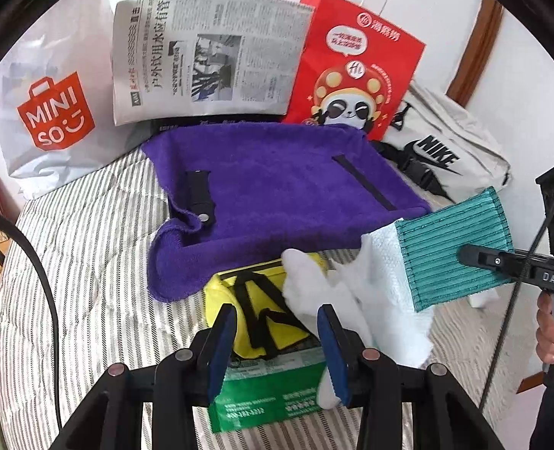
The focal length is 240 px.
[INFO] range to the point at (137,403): 5 centimetres
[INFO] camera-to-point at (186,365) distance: 7 centimetres
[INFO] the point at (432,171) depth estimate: 39 centimetres
